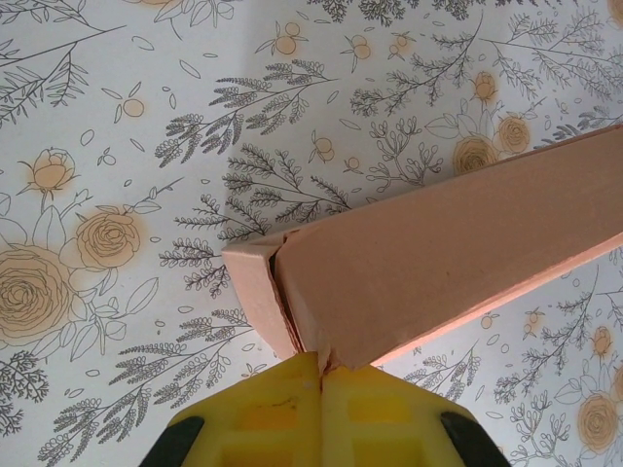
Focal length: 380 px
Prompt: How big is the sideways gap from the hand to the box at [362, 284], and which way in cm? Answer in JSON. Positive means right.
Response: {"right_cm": 0.9}

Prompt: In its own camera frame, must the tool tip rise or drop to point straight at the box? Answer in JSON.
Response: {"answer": "up"}

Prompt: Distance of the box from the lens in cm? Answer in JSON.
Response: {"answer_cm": 8.7}

